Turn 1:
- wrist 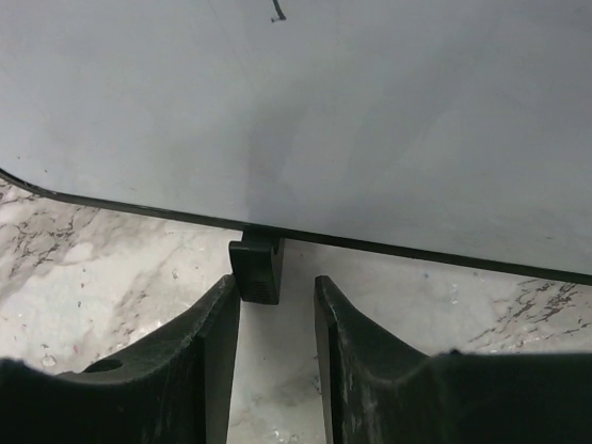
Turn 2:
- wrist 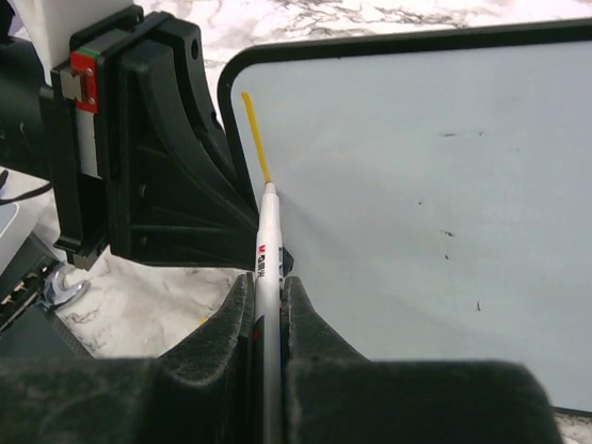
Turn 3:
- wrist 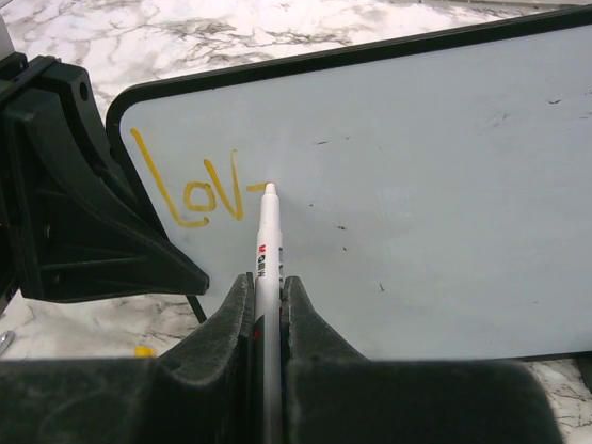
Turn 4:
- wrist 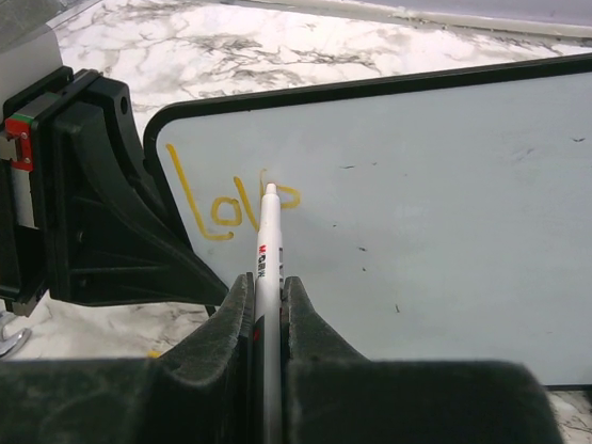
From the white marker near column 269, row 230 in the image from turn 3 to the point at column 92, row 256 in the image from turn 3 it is 93 mm.
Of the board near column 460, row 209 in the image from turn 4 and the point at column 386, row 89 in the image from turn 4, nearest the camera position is the point at column 386, row 89 in the image from turn 4.
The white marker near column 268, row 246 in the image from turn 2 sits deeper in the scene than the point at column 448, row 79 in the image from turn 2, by 23 mm.
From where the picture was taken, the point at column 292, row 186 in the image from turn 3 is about 182 mm away.
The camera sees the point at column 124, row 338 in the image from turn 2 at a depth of 336 mm.
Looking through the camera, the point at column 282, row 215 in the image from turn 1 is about 125 mm away.
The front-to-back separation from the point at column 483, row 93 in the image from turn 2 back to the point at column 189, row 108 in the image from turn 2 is 43 mm.
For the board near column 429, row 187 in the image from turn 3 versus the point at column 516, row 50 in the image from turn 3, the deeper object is the board near column 429, row 187 in the image from turn 3.
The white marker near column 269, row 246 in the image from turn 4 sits 156 mm from the camera.
